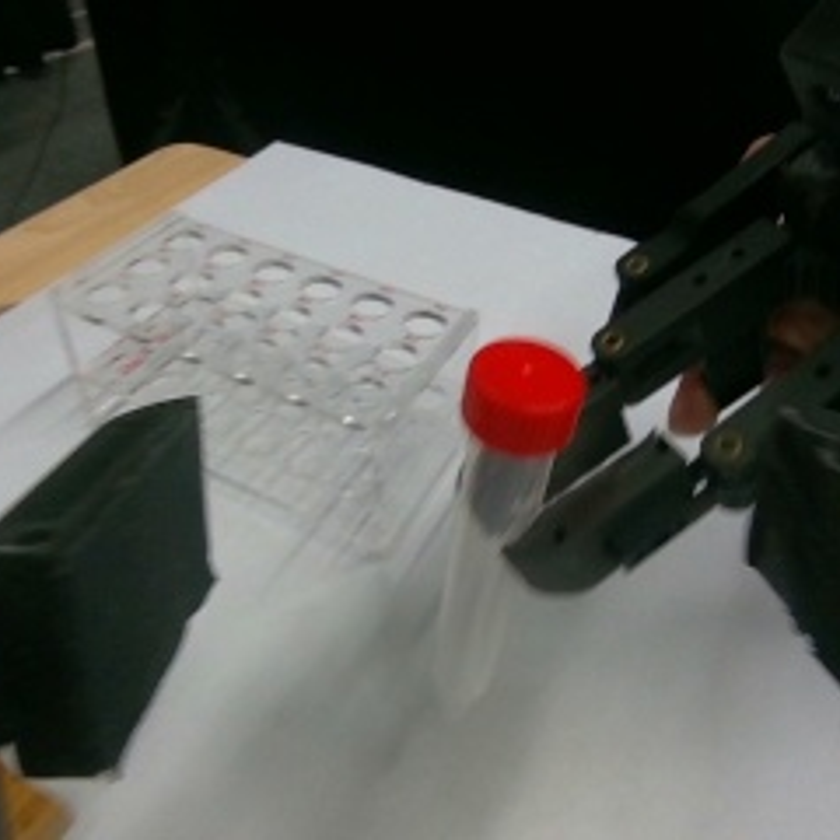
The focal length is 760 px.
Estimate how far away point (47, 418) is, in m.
0.35
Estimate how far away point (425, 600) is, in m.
0.29
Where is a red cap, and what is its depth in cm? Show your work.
Location: (526, 376)
Edges: (465, 384), (578, 409)
Size in pixels = √((578 − 465)² + (409 − 384)²) = 116 px
Real size ≈ 2.0 cm
Distance from the camera = focal length × real size ÷ size in pixels = 760 × 2.0 ÷ 116 = 13.1 cm
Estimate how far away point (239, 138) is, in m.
1.51
